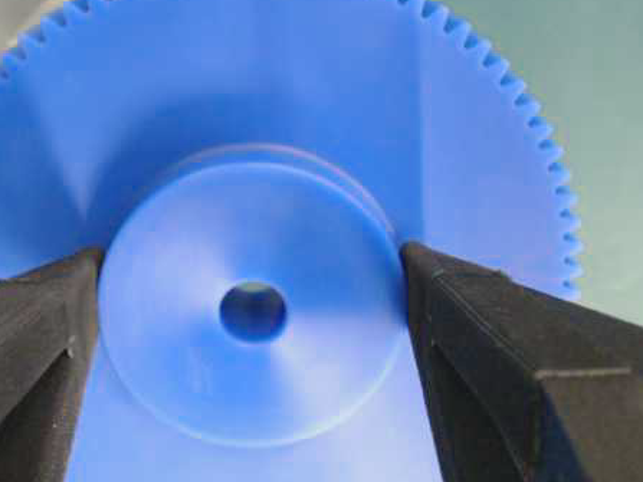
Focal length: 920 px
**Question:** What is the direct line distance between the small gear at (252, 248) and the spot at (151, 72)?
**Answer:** 1.5 inches.

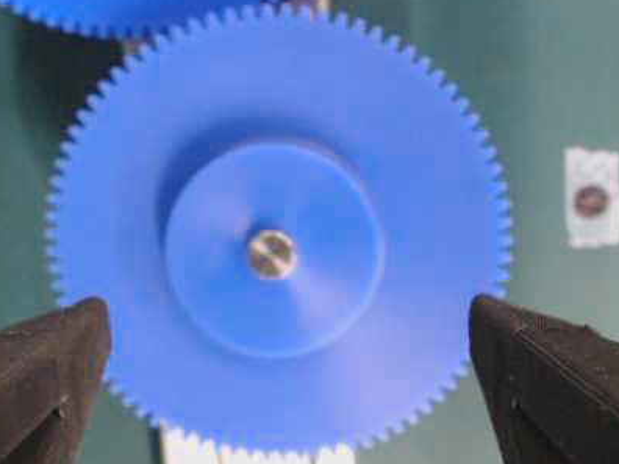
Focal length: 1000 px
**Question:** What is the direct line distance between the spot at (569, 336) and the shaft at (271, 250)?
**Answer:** 4.8 inches.

